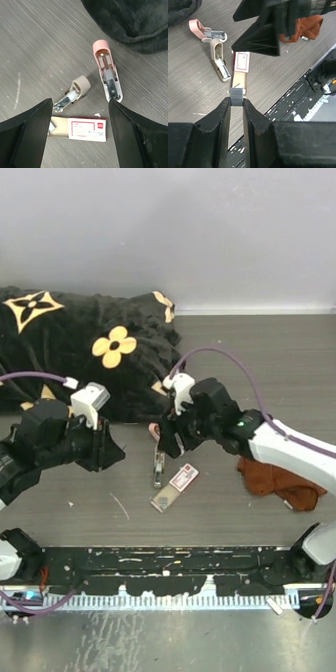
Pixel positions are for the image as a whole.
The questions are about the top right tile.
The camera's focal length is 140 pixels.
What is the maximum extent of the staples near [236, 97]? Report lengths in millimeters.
Best guess, 19 mm.

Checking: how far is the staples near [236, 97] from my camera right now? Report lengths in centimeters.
About 13.8 cm from the camera.

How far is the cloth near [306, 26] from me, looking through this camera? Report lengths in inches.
Maybe 16.3 in.

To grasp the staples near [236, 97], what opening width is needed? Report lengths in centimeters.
About 1.3 cm across.

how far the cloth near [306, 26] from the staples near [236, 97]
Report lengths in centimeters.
It comes to 39.5 cm.

